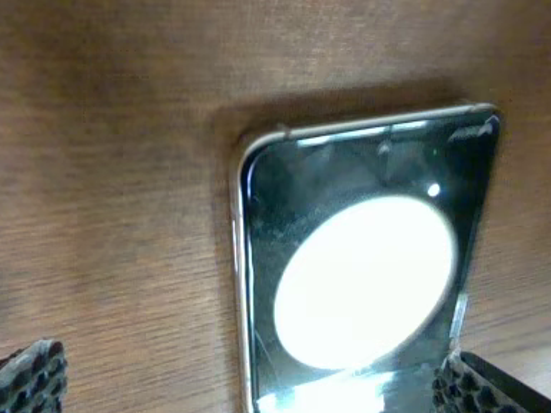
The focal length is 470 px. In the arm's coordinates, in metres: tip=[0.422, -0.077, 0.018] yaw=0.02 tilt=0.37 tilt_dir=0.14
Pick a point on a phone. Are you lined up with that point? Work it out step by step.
Phone: pixel (361, 192)
Where the gripper would land: (218, 298)
Offset right in the image ≈ 0.033 m
Offset up in the image ≈ 0.028 m
Image right, in the arm's axes = (cos(yaw), sin(yaw)) = (cos(0.02), sin(0.02)) = (1.000, 0.020)
Image up, in the arm's axes = (-sin(yaw), cos(yaw)) = (-0.020, 1.000)
Move = offset right · image right + offset up · image up = 0.033 · (1.000, 0.020) + 0.028 · (-0.020, 1.000) = (0.032, 0.029) m
New position = tip + move = (0.422, -0.077) + (0.032, 0.029) = (0.454, -0.048) m
Length of the move = √(0.032² + 0.029²) = 0.043 m
Lined up (within 0.02 m)? 0.043 ≥ 0.02, so no
